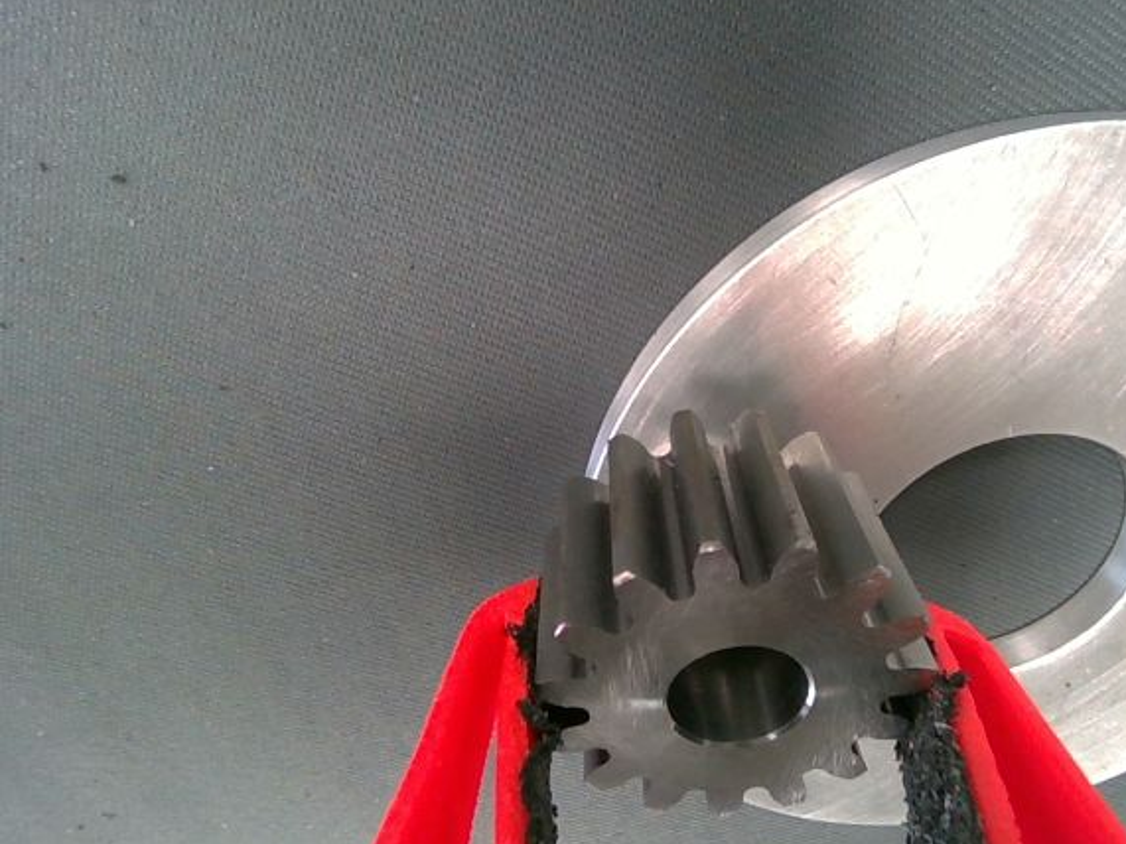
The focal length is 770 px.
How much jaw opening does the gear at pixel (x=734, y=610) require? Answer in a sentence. To grasp the gear at pixel (x=734, y=610), the gripper must open about 0.038 metres.
